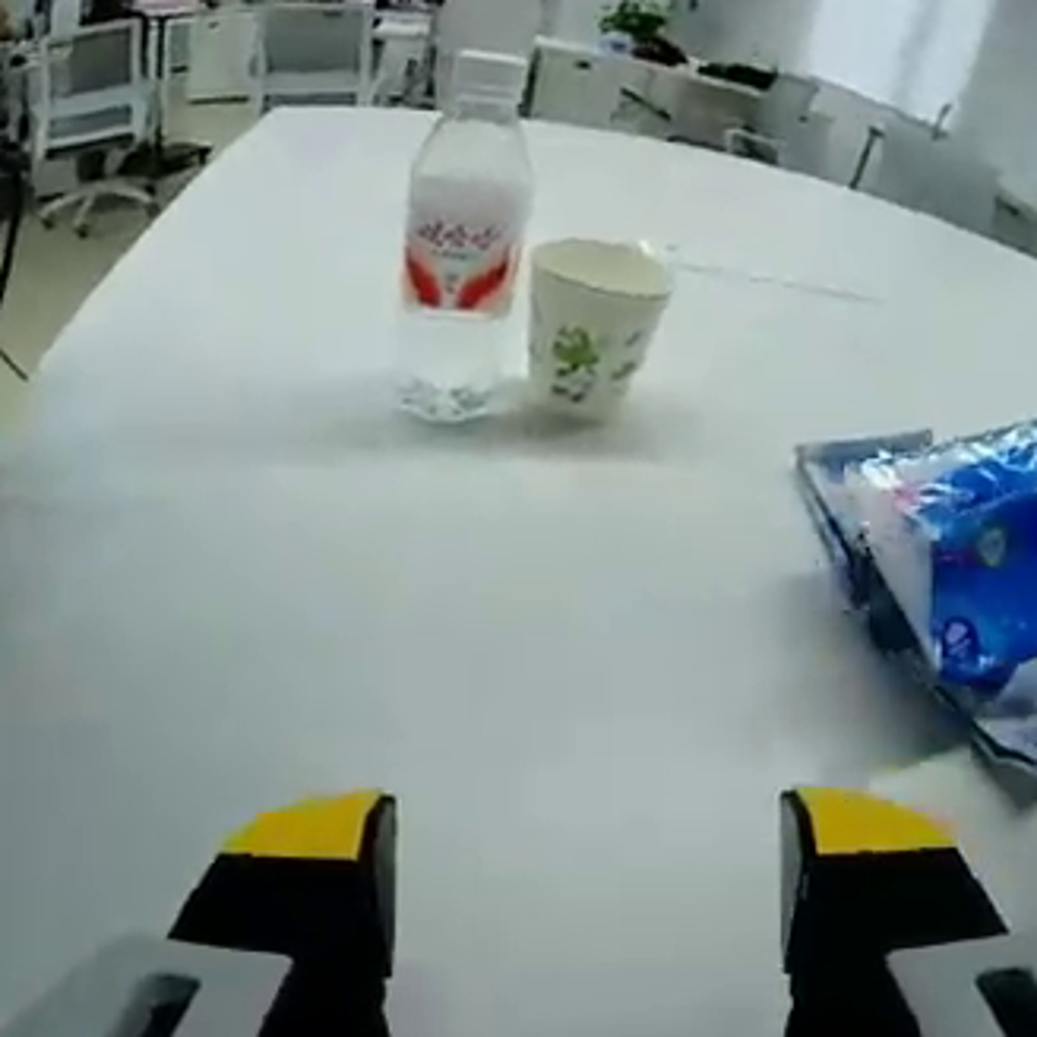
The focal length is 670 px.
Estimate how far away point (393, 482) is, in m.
0.29
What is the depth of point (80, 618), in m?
0.20
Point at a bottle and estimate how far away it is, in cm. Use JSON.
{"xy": [472, 175], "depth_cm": 25.0}
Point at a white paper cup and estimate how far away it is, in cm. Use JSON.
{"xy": [599, 289], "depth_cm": 29.3}
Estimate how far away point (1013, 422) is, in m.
0.50
